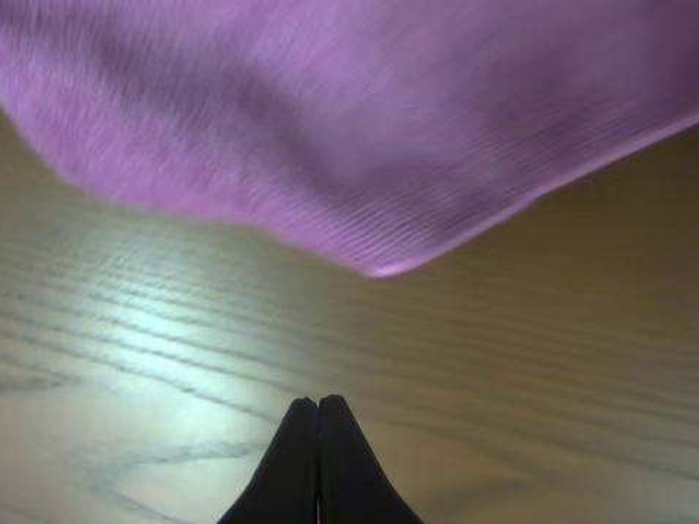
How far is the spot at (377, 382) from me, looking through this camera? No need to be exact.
Maybe 7 in.

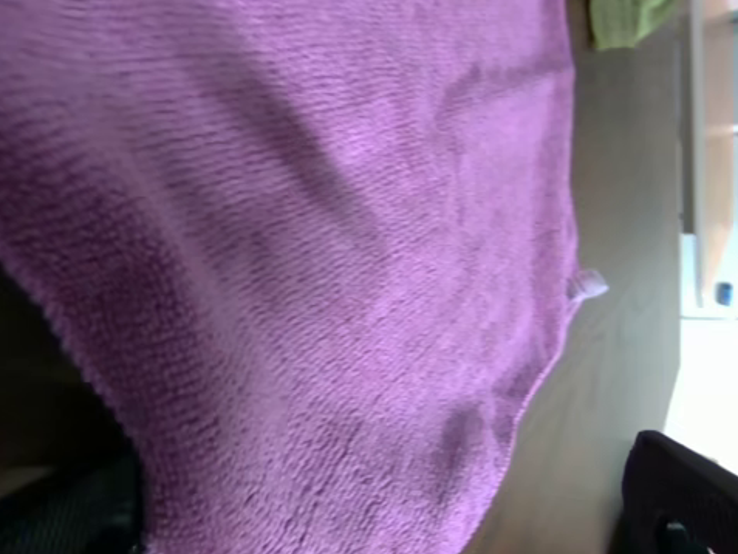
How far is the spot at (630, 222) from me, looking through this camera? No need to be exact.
Maybe 19 in.

